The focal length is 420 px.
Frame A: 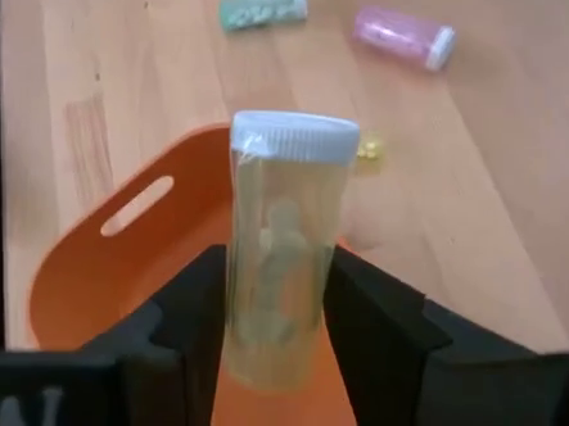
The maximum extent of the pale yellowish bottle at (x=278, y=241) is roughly 65 mm.
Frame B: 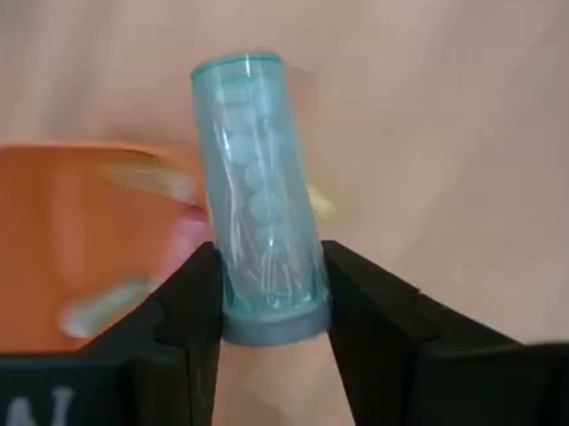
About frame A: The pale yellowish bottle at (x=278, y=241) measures 24 mm across.
